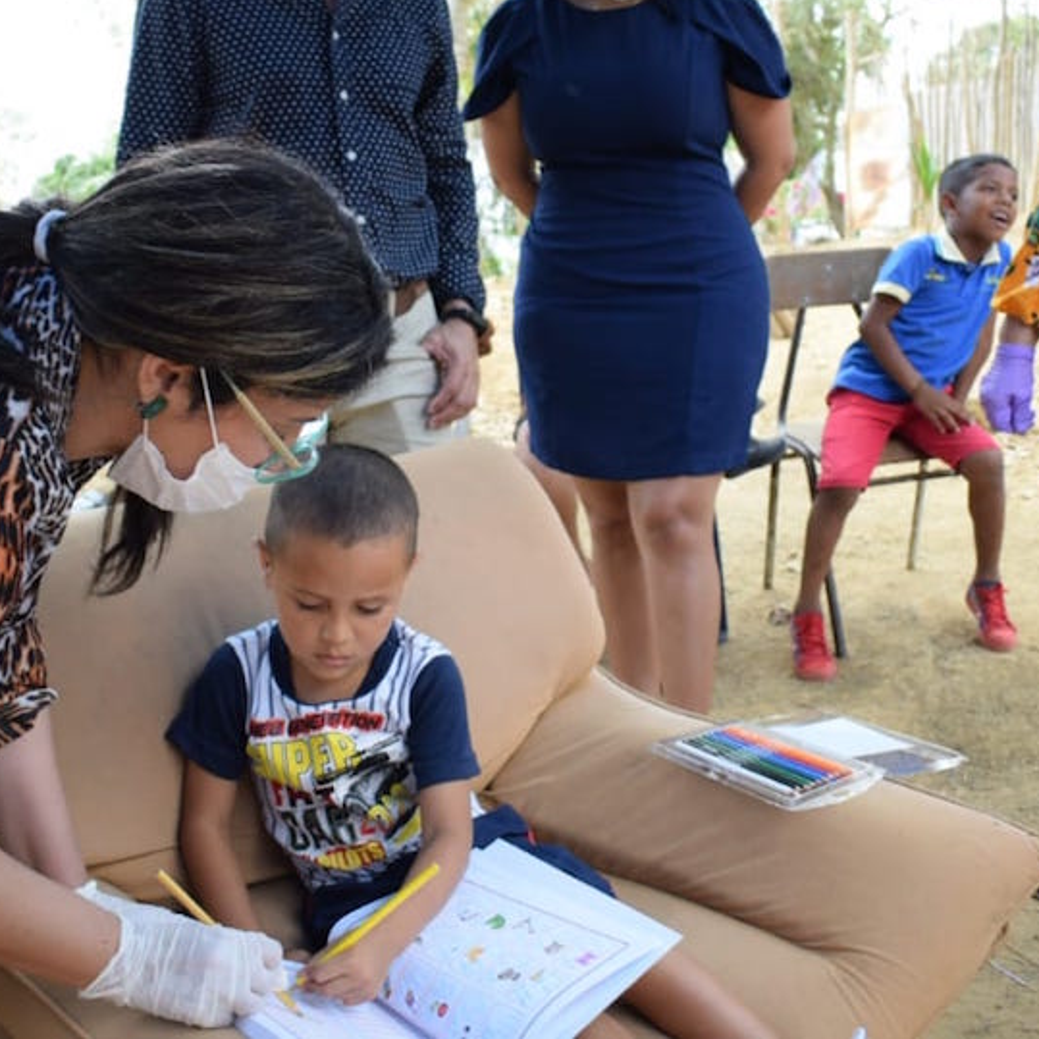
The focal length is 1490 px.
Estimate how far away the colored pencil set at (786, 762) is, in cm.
211.3
